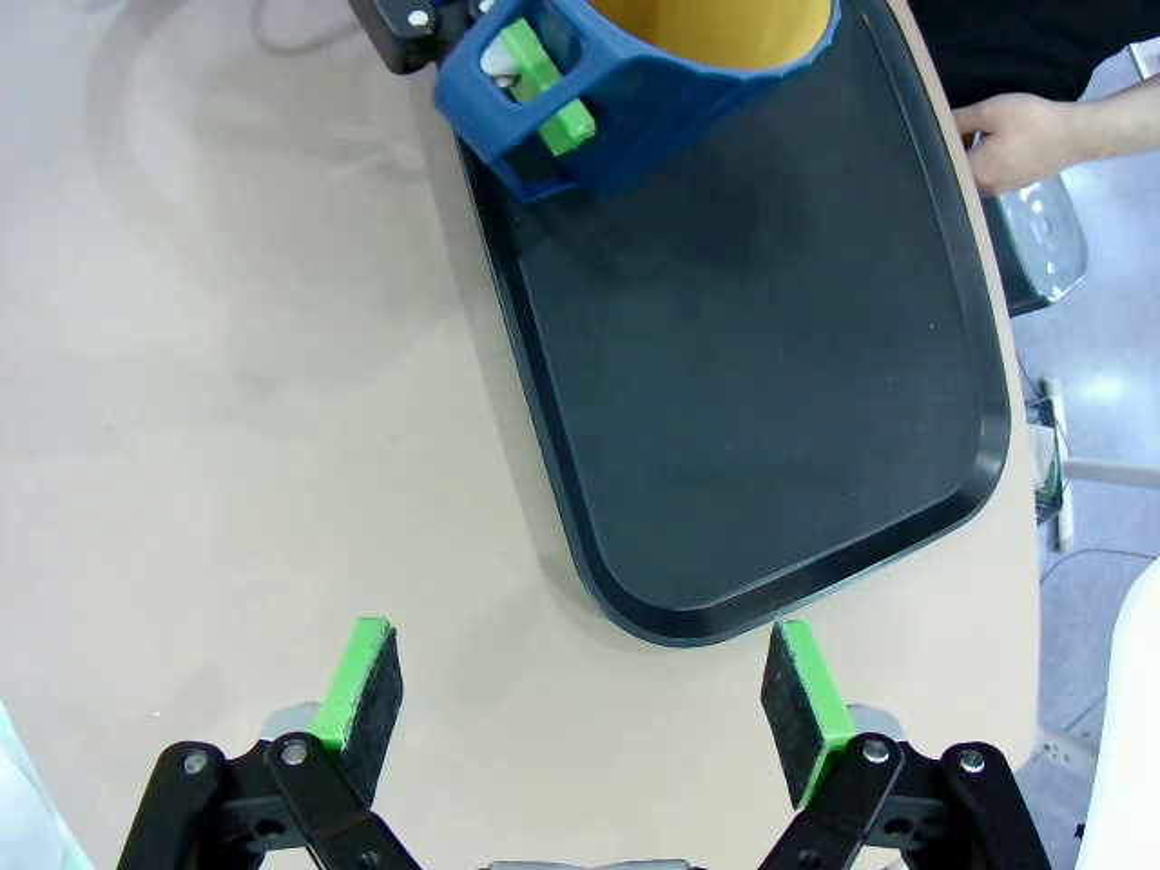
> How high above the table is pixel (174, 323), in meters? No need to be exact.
0.00
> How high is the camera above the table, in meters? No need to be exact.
0.27
